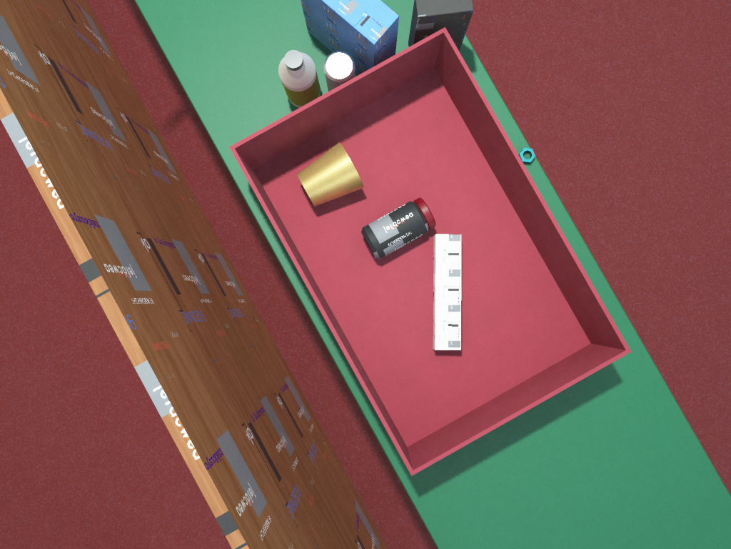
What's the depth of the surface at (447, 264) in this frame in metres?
1.19 metres from the camera.
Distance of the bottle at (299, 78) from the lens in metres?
The bottle at (299, 78) sits about 1.11 metres away.
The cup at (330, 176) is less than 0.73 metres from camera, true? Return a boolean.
False
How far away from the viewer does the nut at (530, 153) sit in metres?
It's roughly 1.23 metres from the lens.
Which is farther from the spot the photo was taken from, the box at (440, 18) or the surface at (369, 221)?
The surface at (369, 221) is the farther one.
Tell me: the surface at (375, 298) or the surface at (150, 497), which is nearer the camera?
the surface at (375, 298)
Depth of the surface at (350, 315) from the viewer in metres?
1.22 metres or so.
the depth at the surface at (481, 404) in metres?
I'd estimate 1.21 metres.
